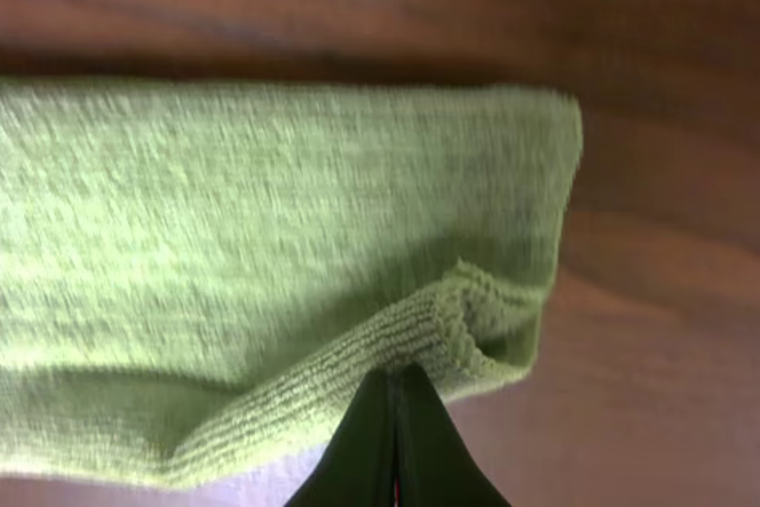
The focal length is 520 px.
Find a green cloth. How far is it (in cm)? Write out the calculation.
Pixel: (177, 249)
Edge pixels: (218, 475), (230, 84)
Span in pixels = √((230 - 218)² + (475 - 84)²) = 391 px
Physical span ≈ 10.3 cm
Distance from the camera = focal length × physical span / span in pixels = 520 × 10.3 / 391 = 13.7 cm
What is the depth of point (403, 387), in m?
0.083
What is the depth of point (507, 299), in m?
0.124
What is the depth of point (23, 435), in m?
0.153
